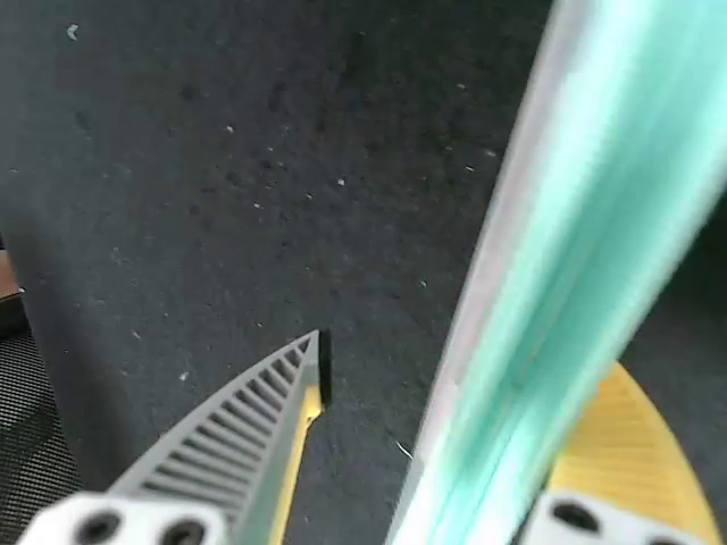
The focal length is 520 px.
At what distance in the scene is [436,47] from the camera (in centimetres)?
19.4

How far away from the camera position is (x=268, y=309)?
0.951 feet

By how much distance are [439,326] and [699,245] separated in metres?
0.100

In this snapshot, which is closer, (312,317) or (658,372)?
(658,372)

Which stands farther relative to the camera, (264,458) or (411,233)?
(411,233)

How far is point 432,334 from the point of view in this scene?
0.751 feet

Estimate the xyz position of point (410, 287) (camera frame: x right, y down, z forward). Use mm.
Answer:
(26, 10, 229)

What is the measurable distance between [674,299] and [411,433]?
131mm

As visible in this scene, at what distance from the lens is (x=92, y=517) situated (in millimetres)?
73

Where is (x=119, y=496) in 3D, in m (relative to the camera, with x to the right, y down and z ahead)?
(-0.035, 0.035, 0.078)

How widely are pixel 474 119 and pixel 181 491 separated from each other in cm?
16.0

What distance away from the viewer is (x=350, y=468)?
284 millimetres

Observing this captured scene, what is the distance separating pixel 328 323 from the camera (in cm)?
26.3

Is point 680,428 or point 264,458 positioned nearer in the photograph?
point 264,458

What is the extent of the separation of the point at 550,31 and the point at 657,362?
118 millimetres

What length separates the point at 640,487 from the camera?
7.6 centimetres

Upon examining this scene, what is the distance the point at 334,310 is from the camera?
0.851ft

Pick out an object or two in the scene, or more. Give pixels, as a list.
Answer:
- blurred teal strip [535, 260]
